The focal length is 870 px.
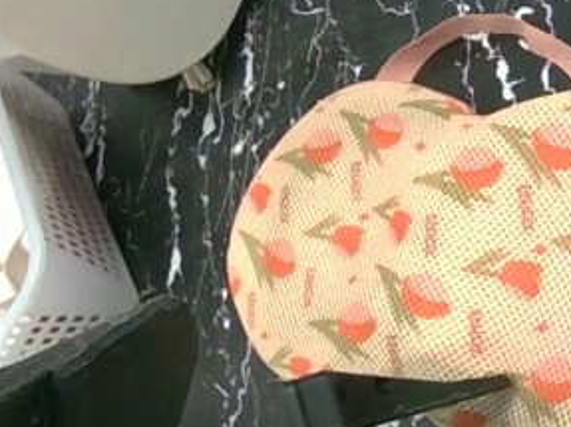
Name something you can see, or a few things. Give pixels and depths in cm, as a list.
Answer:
- bag (442,328): 41.1 cm

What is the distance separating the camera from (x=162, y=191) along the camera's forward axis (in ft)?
2.333

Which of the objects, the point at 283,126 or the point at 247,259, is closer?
the point at 247,259

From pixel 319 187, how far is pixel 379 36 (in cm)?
12.9

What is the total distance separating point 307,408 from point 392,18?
0.328 meters

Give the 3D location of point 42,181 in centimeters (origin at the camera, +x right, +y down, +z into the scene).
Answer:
(-17.1, -2.3, 68.9)

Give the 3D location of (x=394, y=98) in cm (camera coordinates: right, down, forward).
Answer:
(6.1, -6.4, 47.9)

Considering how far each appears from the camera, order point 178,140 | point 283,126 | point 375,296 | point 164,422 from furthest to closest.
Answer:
point 178,140, point 283,126, point 375,296, point 164,422

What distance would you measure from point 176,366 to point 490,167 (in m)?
0.292

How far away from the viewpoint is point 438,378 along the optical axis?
0.409 metres

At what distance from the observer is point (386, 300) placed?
1.445ft

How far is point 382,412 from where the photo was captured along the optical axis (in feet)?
1.110

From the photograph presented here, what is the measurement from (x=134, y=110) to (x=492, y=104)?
14.98 inches

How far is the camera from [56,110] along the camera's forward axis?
32.72 inches

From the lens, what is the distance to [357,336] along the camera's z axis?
0.453 m

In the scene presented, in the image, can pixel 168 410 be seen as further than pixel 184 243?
No

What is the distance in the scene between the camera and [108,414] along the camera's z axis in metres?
0.121

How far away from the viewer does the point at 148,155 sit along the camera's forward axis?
739mm
